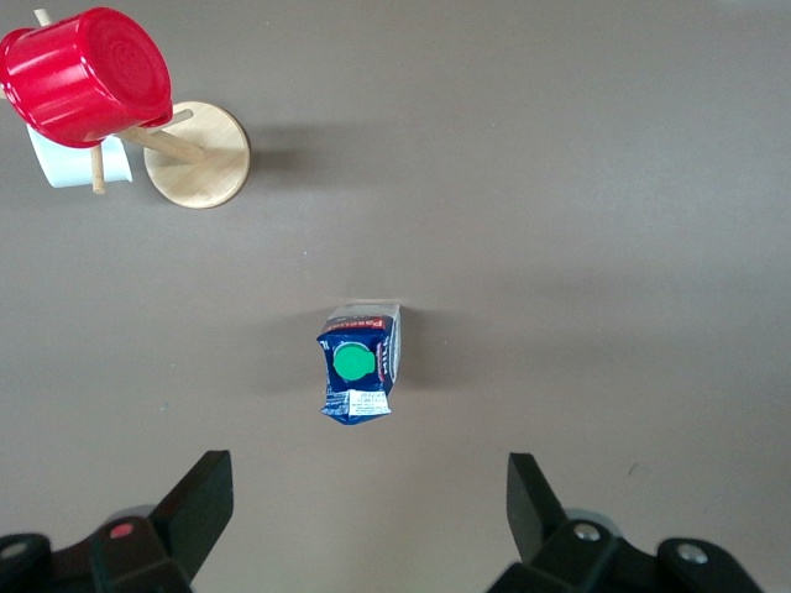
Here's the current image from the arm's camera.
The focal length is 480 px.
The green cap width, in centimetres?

Maybe 3.6cm.

